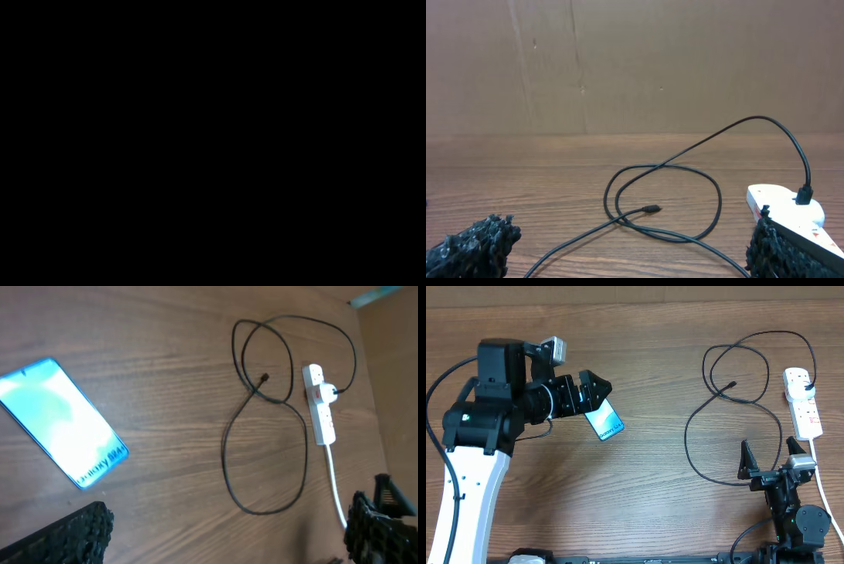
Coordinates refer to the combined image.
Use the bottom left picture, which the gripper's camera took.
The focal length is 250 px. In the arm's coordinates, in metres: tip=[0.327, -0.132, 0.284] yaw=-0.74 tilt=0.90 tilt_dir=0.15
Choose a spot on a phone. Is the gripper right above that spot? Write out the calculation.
Phone: pixel (60, 421)
Going straight down, the gripper lands at: (88, 485)
Error right in the picture: about -0.038 m
Error up in the picture: about 0.077 m
Picture right, in the arm's axes = (cos(yaw), sin(yaw)) = (cos(-0.74), sin(-0.74)) = (0.738, -0.674)
Picture up, in the arm's axes = (-sin(yaw), cos(yaw)) = (0.674, 0.738)
Move = error right * picture right + error up * picture up = -0.038 * (0.738, -0.674) + 0.077 * (0.674, 0.738) = (0.024, 0.082) m
New position = tip + move = (0.327, -0.132) + (0.024, 0.082) = (0.351, -0.050) m
Length of the move = sqrt(0.024^2 + 0.082^2) = 0.085 m
Lined up (within 0.02 m)? 0.085 >= 0.02, so no
